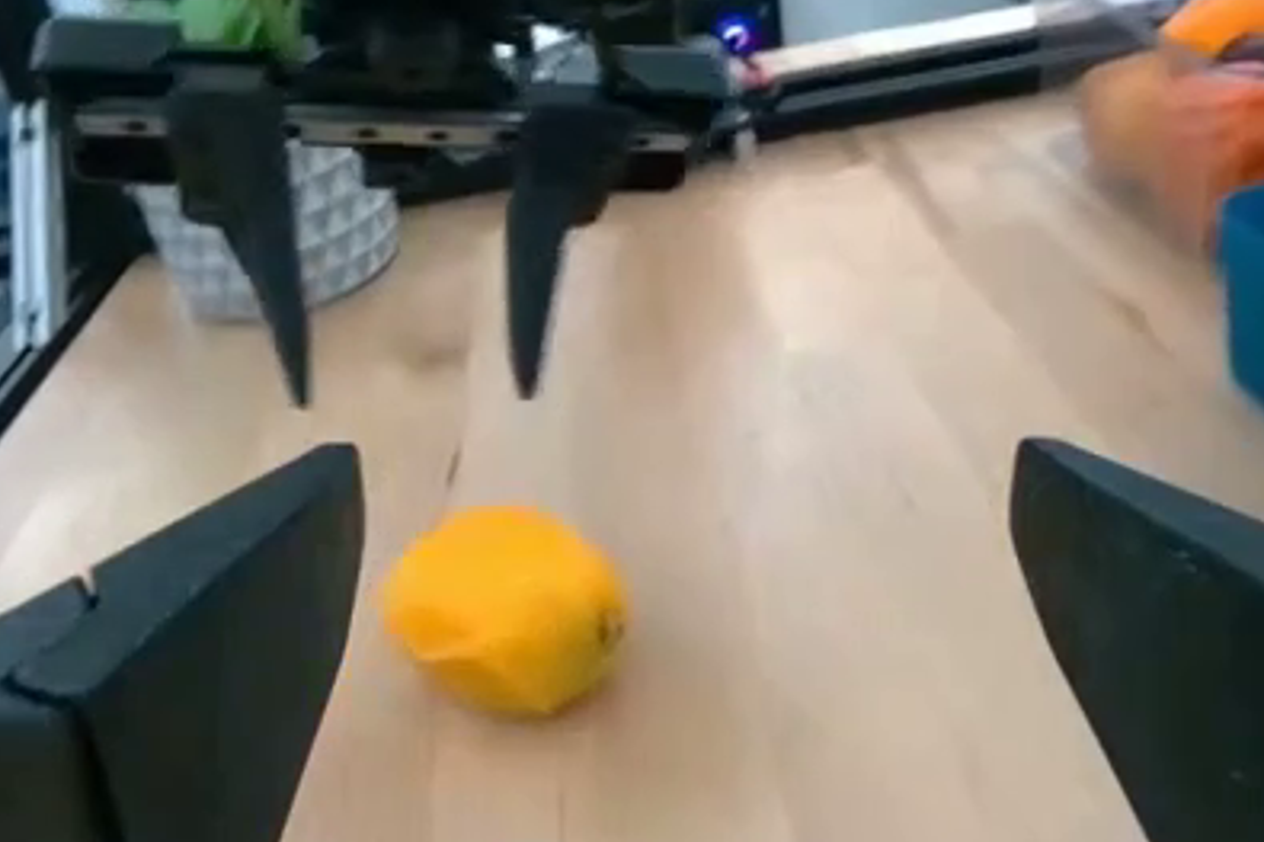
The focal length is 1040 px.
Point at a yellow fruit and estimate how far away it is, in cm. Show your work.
Position in the image: (504, 613)
Edges: (430, 536), (593, 685)
Span in pixels = sqrt((593 - 430)^2 + (685 - 536)^2) = 221 px
Actual span ≈ 6.4 cm
Depth = focal length * actual span / span in pixels = 1040 * 6.4 / 221 = 30.1 cm
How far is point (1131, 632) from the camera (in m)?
0.087
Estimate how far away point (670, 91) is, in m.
0.295
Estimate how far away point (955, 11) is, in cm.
350.4
